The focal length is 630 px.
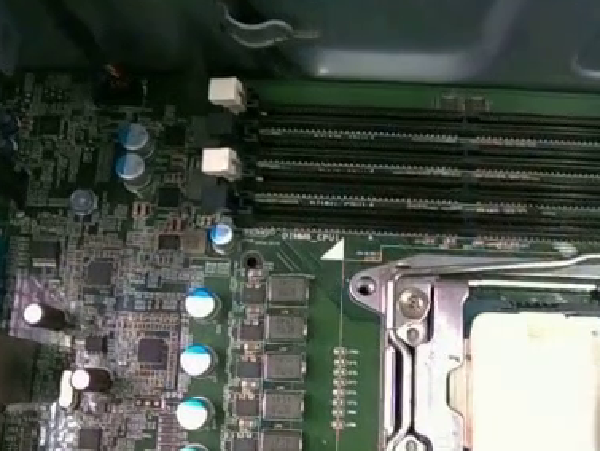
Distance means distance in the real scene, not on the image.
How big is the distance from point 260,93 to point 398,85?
4.2 cm

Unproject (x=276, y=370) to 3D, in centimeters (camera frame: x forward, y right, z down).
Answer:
(16.5, -0.6, 3.8)

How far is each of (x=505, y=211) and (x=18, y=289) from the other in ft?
0.46

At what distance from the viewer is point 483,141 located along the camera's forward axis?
186 mm

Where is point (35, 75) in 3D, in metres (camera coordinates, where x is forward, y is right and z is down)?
(0.197, -0.080, -0.045)

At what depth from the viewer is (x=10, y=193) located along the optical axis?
0.586 ft

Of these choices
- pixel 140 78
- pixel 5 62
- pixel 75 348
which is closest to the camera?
pixel 5 62

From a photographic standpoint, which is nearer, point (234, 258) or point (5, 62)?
point (5, 62)

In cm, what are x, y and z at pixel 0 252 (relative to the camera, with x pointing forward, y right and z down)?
(18.1, -8.5, 0.8)

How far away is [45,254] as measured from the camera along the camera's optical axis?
0.18m

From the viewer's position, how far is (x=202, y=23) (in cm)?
17.4

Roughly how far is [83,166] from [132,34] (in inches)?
1.61

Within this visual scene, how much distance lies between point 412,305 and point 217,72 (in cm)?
9.2

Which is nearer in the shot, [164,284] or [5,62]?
[5,62]

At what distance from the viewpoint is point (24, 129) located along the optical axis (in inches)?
7.57

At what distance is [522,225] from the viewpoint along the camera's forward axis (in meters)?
0.18

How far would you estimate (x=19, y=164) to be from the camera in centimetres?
18.9

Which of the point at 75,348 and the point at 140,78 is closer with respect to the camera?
the point at 75,348

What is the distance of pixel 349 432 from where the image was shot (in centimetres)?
16.7

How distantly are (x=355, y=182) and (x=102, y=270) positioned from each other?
0.250ft

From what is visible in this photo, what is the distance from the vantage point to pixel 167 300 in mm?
178

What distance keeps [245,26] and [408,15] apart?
43 mm

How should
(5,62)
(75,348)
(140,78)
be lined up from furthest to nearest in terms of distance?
1. (140,78)
2. (75,348)
3. (5,62)
